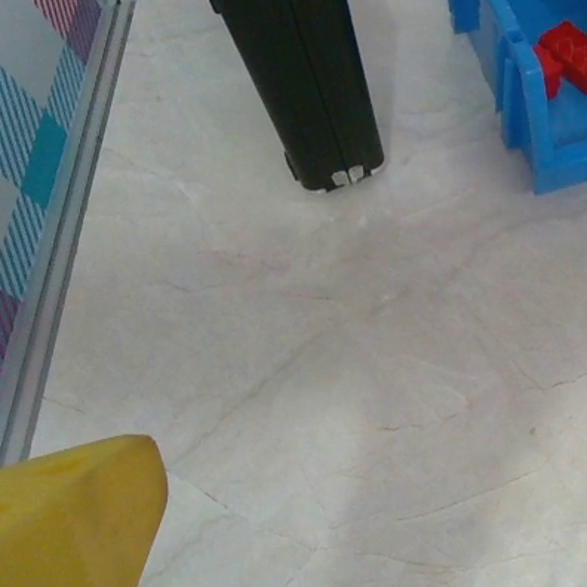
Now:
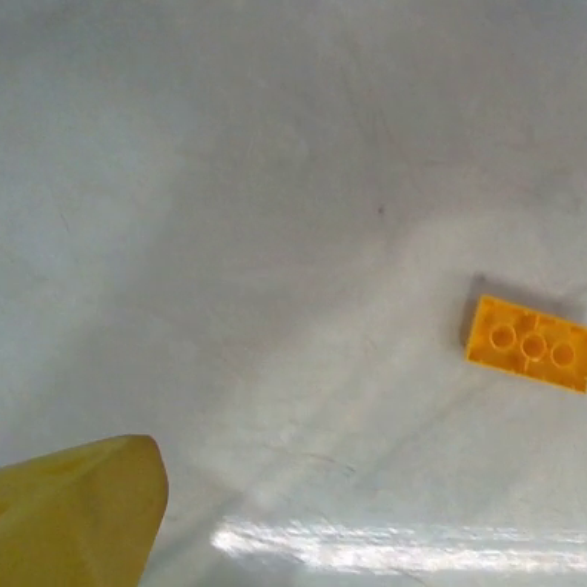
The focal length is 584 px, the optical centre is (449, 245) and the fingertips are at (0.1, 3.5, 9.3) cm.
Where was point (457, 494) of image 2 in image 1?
out of view
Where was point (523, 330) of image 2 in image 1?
out of view
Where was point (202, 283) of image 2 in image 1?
[417, 525]
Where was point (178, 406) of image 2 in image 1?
out of view
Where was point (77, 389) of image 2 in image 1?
out of view
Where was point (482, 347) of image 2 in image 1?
out of view
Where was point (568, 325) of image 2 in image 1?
out of view
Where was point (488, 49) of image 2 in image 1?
[574, 283]
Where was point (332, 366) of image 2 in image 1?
[531, 571]
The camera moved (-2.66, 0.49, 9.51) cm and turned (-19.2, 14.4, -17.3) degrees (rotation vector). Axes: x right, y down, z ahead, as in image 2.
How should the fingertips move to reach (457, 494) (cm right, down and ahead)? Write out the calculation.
Same point in image 1: out of view, so can't triangulate
Depth ≈ 27.9 cm
Right of the camera = (x - centre x) · depth / focal length = (457 - 449) · 27.9 / 584 = 0.4 cm
Down from the camera = (y - centre y) · depth / focal length = (494 - 245) · 27.9 / 584 = 11.9 cm
From the fingertips = (right, down, depth) - fingertips = (0.4, 11.9, 27.9) - (0.1, 3.5, 9.3) = (0.3, 8.4, 18.6) cm
Between the fingers? no
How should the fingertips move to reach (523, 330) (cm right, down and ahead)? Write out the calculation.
Same point in image 1: out of view, so can't triangulate
Depth ≈ 27.8 cm
Right of the camera = (x - centre x) · depth / focal length = (523 - 449) · 27.8 / 584 = 3.5 cm
Down from the camera = (y - centre y) · depth / focal length = (330 - 245) · 27.8 / 584 = 4.0 cm
From the fingertips = (right, down, depth) - fingertips = (3.5, 4.0, 27.8) - (0.1, 3.5, 9.3) = (3.4, 0.5, 18.5) cm
Between the fingers? no
